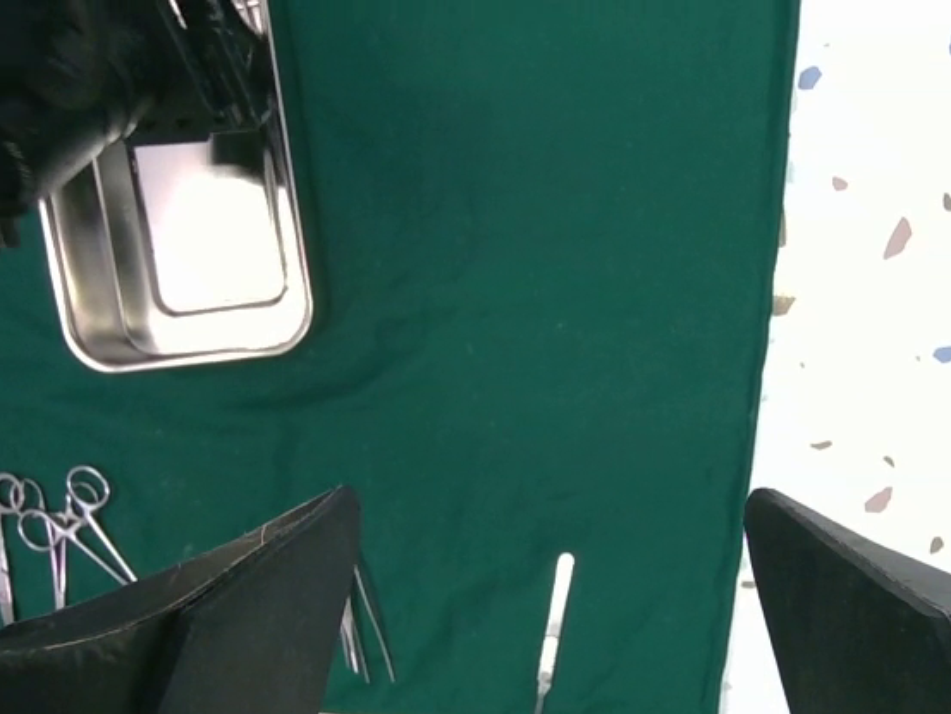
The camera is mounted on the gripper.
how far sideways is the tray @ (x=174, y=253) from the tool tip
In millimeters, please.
253mm left
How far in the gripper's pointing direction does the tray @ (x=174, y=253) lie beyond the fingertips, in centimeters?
28.9cm
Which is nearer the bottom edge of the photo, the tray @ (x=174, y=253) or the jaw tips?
the jaw tips
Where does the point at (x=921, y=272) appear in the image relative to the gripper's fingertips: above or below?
above
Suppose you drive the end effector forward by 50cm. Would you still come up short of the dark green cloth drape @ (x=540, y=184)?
nope
